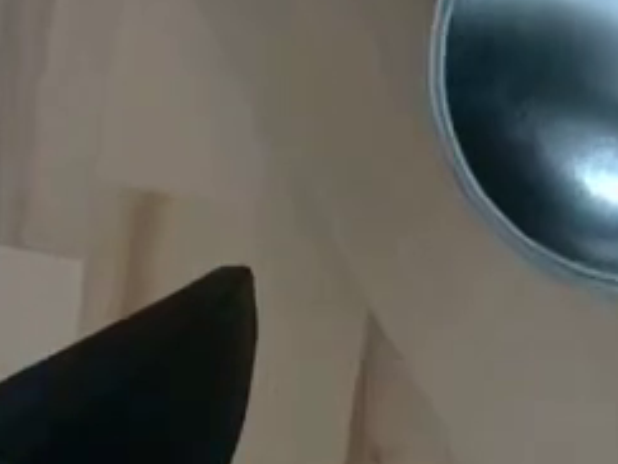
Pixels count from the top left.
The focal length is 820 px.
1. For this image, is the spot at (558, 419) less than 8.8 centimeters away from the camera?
no
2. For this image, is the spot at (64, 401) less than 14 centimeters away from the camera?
yes
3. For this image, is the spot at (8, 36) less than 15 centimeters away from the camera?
no
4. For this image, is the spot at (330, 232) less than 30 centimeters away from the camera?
yes
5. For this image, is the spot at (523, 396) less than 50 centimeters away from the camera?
yes
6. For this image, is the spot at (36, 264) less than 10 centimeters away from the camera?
no
